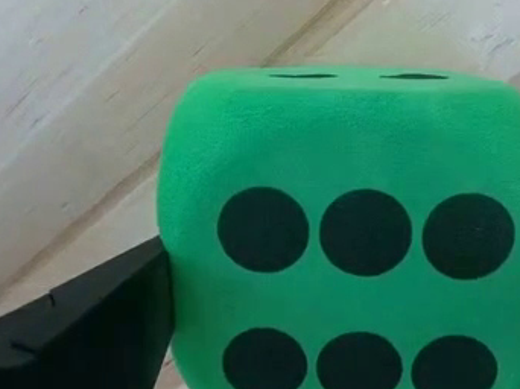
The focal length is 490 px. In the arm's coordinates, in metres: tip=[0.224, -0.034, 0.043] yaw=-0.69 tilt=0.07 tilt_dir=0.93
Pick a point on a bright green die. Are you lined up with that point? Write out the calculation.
Bright green die: pixel (356, 265)
Where the gripper would land: (358, 249)
Offset right in the picture ≈ -0.002 m
Offset up in the picture ≈ 0.006 m (measured parallel to the ground, though from here the point appears below the landing spot)
Picture right, in the arm's axes = (cos(yaw), sin(yaw)) = (cos(-0.69), sin(-0.69)) = (0.771, -0.637)
Picture up, in the arm's axes = (-sin(yaw), cos(yaw)) = (0.637, 0.771)
Move = offset right × picture right + offset up × picture up = -0.002 × (0.771, -0.637) + 0.006 × (0.637, 0.771) = (0.002, 0.006) m
Goal = tip + move = (0.224, -0.034) + (0.002, 0.006) = (0.226, -0.028) m
Length of the move = √(0.002² + 0.006²) = 0.006 m
Lined up (within 0.02 m)? 0.006 < 0.02, so yes
